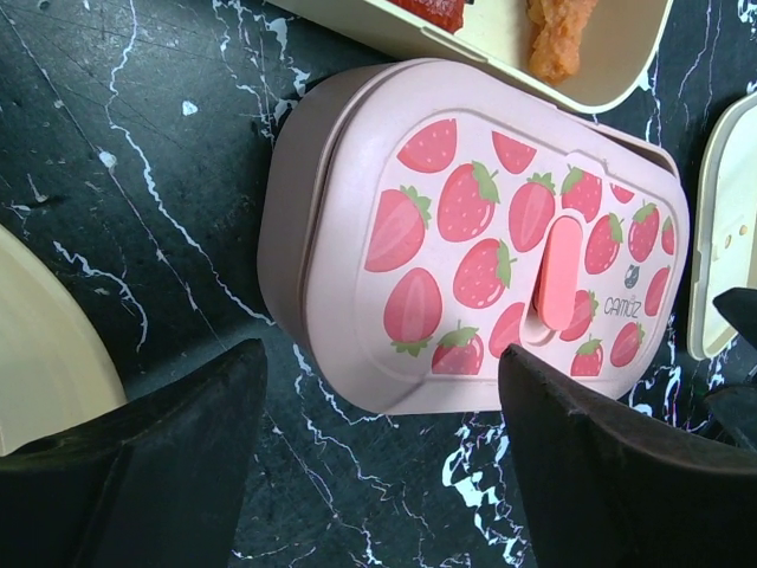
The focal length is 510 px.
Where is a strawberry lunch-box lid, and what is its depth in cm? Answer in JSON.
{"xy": [476, 231], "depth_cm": 15.3}
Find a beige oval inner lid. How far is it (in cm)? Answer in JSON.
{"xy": [743, 144], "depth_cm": 33.0}
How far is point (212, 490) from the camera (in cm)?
10.5
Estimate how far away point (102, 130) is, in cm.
13.6
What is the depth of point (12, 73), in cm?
12.3
